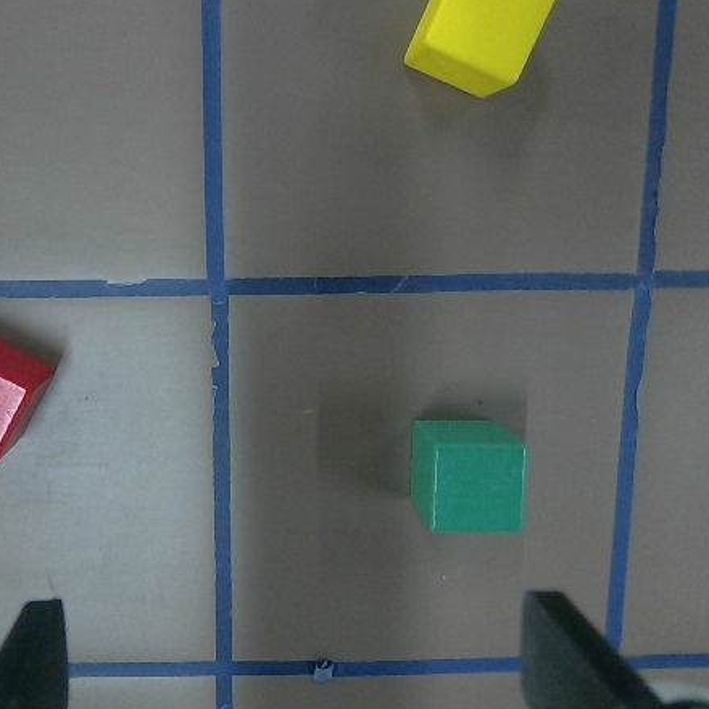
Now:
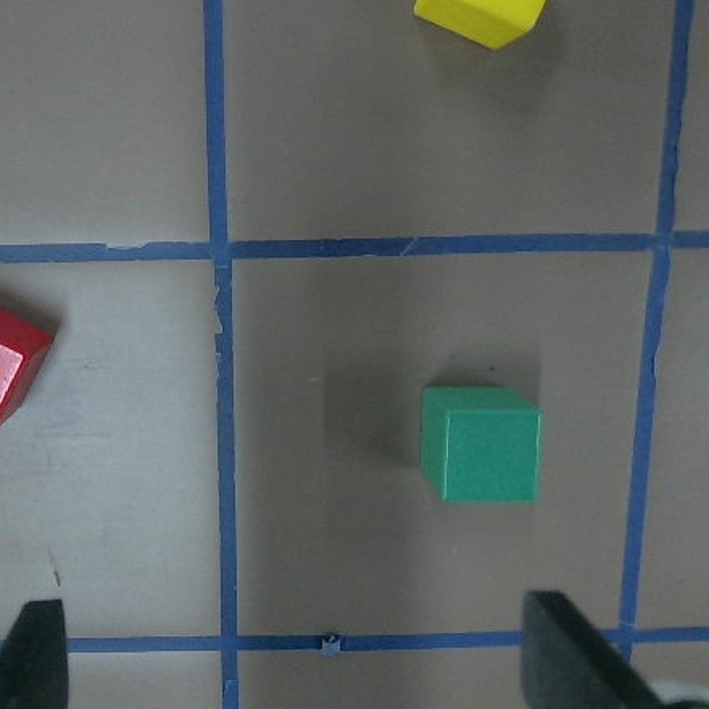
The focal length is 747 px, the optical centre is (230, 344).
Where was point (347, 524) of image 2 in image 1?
[339, 553]
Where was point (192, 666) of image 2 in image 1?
[188, 691]
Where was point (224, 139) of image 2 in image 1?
[222, 181]
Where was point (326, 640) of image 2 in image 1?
[318, 666]
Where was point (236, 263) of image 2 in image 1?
[232, 299]
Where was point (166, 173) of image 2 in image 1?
[166, 213]
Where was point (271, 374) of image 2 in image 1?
[266, 407]
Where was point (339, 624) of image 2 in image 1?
[331, 650]
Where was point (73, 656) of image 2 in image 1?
[72, 675]
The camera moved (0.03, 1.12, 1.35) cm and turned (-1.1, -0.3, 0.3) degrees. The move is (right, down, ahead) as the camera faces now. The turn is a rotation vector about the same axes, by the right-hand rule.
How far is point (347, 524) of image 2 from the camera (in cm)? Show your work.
Same point in image 1: (339, 553)
Lens distortion: small
Without the rotation = (339, 553) rotated by (1.1, 0.3, -0.3) degrees = (343, 537)
Parallax in y = 537 - 524 = 13 px
Pixels from centre = 537 - 344 = 193 px
Depth = (focal length × move down - pixels from centre × move ahead) / parallax = (747 × 1.12 - 193 × 1.35) / 13 = (836.64 - 260.55) / 13 = 576.09 / 13 = 44.3 cm
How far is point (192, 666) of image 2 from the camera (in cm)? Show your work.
Same point in image 1: (188, 691)
Lens distortion: small
Without the rotation = (188, 691) rotated by (1.1, 0.3, -0.3) degrees = (194, 674)
Parallax in y = 674 - 666 = 8 px, too small to triangulate
Depth by eye ≈ 45.7 cm
